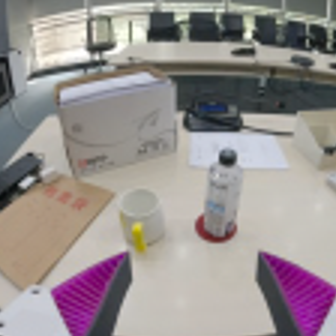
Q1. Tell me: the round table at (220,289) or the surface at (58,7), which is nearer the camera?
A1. The round table at (220,289), by the look of it.

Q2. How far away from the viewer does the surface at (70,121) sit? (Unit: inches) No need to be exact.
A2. Its depth is about 24 in.

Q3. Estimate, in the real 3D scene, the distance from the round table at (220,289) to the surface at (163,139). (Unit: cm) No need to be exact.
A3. Just about 45 cm.

